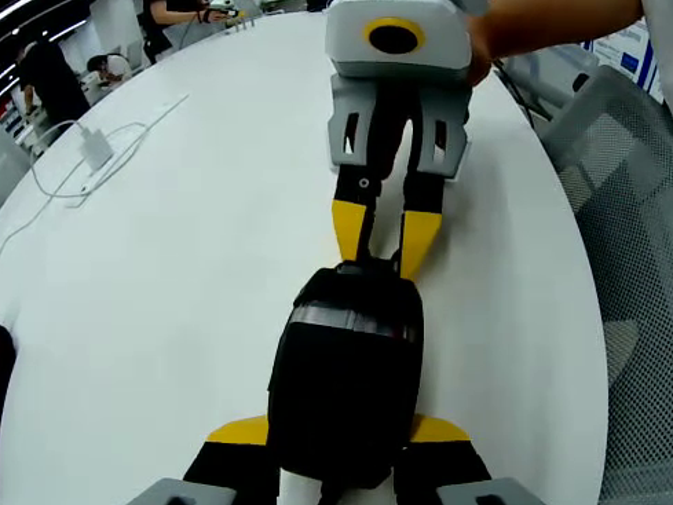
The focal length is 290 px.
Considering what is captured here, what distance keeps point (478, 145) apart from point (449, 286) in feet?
0.65

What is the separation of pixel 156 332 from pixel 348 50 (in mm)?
216

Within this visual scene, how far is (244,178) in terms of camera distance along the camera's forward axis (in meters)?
0.27

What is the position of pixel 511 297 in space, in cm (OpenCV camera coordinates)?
(12.3, 3.0, 17.7)

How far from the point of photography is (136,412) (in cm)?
14.0

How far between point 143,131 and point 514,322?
56.5 cm

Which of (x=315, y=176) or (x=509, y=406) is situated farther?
(x=315, y=176)

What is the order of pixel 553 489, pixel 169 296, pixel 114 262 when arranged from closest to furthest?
pixel 553 489 < pixel 169 296 < pixel 114 262

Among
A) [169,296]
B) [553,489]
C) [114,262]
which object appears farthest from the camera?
[114,262]

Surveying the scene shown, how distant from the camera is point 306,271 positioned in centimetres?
19.9

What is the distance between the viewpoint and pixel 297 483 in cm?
11.6

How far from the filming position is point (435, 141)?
0.16 meters

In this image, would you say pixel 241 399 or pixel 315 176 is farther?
pixel 315 176

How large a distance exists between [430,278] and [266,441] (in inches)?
5.84

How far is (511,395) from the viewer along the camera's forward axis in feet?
0.45

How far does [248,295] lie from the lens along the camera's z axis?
7.51 inches

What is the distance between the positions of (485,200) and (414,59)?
15.6 cm

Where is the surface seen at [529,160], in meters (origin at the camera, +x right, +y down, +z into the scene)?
(0.221, -0.113, 0.273)

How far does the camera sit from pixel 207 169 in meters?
0.28

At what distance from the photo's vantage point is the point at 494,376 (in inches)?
5.75

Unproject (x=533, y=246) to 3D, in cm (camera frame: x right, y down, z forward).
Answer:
(16.3, -0.9, 20.3)

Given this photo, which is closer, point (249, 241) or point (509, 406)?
point (509, 406)

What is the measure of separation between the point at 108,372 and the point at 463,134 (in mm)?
294
